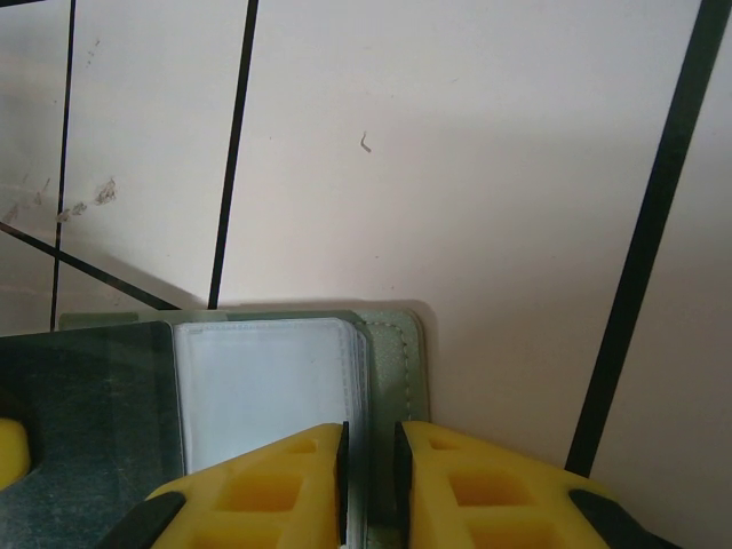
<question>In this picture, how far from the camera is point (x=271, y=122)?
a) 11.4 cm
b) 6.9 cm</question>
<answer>a</answer>
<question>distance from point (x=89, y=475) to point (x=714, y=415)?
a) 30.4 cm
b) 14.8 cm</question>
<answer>b</answer>
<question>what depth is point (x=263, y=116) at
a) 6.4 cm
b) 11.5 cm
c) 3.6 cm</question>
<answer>b</answer>
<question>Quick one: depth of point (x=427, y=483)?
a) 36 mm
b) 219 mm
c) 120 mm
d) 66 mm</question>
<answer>d</answer>
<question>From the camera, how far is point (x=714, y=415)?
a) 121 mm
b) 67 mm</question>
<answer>b</answer>
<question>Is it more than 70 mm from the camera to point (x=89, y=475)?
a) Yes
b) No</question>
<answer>a</answer>
